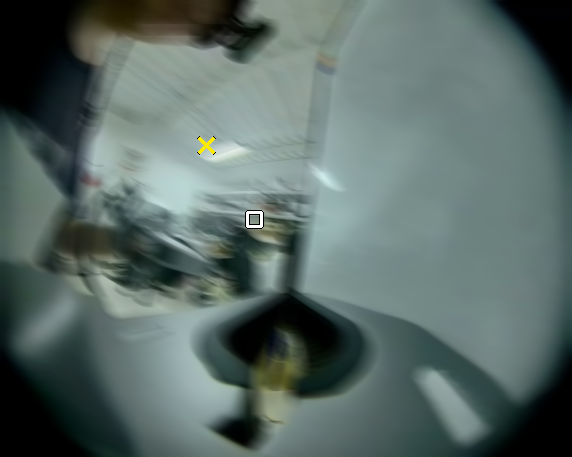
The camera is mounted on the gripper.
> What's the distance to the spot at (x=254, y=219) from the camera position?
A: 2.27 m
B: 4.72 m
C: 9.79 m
A: 2.27 m
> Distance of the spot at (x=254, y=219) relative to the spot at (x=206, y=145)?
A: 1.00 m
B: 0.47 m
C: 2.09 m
C: 2.09 m
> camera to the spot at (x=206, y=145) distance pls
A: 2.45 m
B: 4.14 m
A: 2.45 m
